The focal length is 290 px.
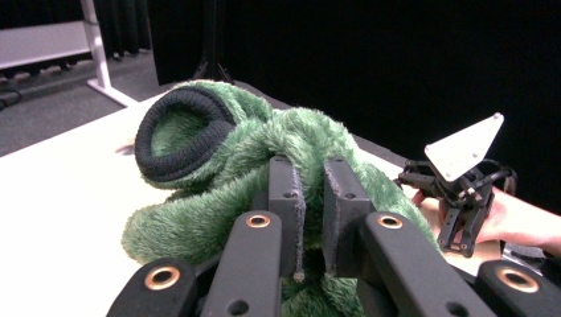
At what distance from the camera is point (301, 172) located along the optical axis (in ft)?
0.33

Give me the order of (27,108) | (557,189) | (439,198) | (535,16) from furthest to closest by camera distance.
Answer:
(27,108)
(557,189)
(535,16)
(439,198)

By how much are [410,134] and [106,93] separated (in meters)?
1.62

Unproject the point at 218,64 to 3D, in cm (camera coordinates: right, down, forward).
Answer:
(-33.4, -51.3, 155.3)

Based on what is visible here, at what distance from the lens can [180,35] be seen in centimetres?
143.5

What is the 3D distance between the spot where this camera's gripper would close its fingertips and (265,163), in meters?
0.02

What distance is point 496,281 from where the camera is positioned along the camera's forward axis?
0.05 meters

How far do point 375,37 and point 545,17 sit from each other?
18.81 inches

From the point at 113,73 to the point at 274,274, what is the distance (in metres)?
2.18

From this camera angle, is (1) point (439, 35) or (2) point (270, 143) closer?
(2) point (270, 143)

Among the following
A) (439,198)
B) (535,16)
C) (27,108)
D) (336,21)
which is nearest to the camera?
(439,198)

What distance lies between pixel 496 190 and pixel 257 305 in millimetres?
392

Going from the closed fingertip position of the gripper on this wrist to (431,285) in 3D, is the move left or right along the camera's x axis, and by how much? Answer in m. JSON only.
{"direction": "right", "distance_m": 0.018}

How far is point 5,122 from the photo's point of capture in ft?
4.43

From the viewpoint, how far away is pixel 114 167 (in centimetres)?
38.0

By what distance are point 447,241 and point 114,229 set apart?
1.211ft

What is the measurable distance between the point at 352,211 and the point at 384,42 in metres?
1.15

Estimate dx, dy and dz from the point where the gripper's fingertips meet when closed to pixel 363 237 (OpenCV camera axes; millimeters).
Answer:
(11, 12, -41)

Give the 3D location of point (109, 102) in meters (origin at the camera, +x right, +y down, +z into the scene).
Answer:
(-0.967, -0.318, 1.609)

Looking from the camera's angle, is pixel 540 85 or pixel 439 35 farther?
pixel 439 35

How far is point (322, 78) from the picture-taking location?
129.5 centimetres

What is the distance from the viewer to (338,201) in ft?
0.26

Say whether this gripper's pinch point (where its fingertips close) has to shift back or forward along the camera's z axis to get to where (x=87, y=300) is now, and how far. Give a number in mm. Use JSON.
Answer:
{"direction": "forward", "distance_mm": 140}

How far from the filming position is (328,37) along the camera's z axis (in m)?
1.20

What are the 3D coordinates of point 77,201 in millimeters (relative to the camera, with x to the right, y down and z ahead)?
(-235, 50, 330)

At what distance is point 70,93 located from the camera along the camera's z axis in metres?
1.62

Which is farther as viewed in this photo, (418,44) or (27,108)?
(27,108)
